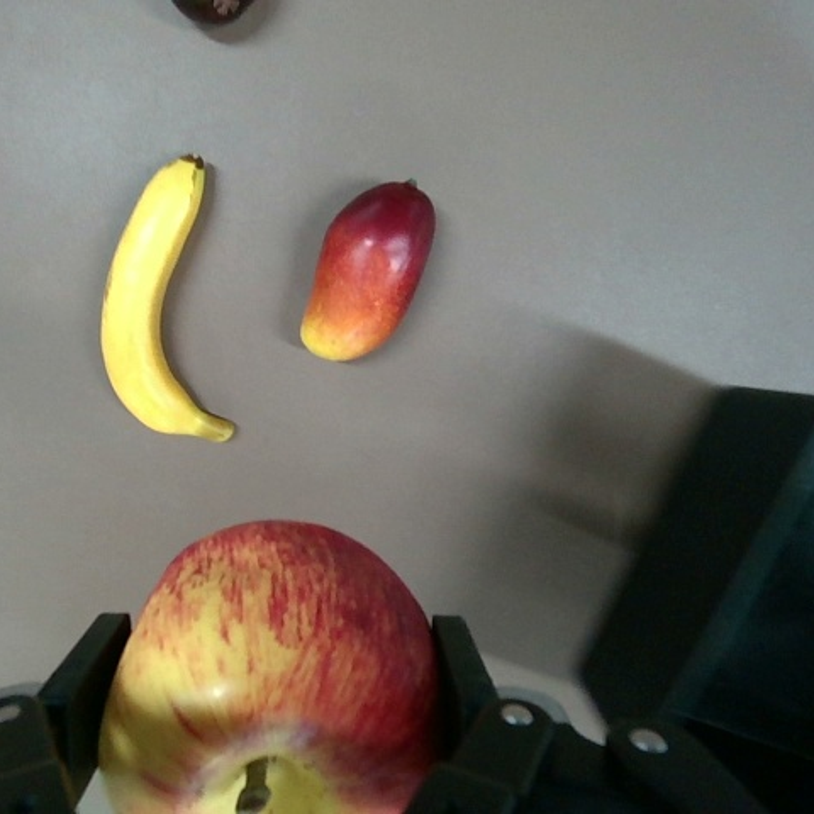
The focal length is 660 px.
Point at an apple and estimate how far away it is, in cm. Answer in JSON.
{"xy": [275, 685], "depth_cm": 11.2}
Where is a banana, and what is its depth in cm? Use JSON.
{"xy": [148, 389], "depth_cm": 44.3}
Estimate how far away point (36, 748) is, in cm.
10.0
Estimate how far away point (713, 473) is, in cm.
44.0
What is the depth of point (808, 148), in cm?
43.3
